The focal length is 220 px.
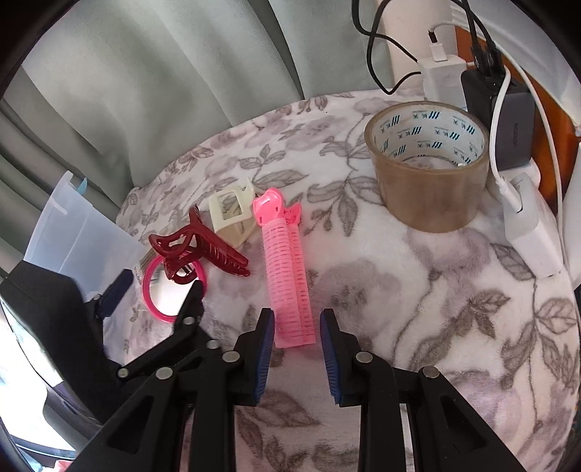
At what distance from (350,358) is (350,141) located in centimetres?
19.7

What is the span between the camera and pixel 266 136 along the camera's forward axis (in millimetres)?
260

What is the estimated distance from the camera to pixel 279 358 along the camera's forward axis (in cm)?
13.3

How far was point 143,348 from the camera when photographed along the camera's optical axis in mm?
187

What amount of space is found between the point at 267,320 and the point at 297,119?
258 mm

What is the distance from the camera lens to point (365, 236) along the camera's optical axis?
5.80 inches

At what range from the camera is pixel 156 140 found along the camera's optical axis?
0.934ft

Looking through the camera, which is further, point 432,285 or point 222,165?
point 222,165

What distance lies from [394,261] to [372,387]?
9.1 cm

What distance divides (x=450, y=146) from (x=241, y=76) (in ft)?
0.80

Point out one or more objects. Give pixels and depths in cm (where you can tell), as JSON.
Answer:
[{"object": "pale green curtain", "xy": [163, 73]}, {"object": "pink ribbed plastic hair-roller clip", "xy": [289, 269], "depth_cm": 13.0}]

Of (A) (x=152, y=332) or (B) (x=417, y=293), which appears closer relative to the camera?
(B) (x=417, y=293)

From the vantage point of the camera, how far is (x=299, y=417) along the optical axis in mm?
110

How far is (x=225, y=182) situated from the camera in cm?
24.6

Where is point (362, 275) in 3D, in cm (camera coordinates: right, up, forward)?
(4.3, -1.3, 13.6)

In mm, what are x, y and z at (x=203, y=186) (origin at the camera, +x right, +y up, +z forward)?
(-119, 89, 265)

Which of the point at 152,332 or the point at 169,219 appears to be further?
the point at 169,219

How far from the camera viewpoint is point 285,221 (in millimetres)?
144
